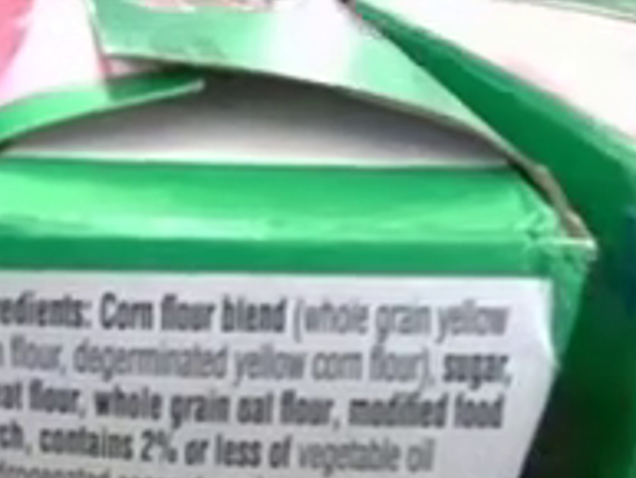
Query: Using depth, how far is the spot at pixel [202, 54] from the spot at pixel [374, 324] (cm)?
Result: My estimate is 2.4 centimeters.
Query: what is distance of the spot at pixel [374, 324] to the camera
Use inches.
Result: Roughly 2.6 inches from the viewpoint.
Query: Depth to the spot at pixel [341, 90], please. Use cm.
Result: 7.1 centimeters.
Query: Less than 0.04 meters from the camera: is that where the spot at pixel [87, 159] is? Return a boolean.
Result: false
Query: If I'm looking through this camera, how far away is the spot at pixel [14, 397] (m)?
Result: Depth: 0.063 meters.
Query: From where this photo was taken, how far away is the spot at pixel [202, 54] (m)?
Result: Its depth is about 0.075 meters.
